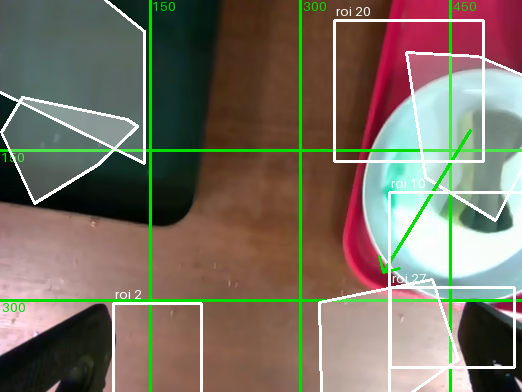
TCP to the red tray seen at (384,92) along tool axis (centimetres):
23.0
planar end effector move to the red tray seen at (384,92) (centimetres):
right by 7.9, up by 2.2
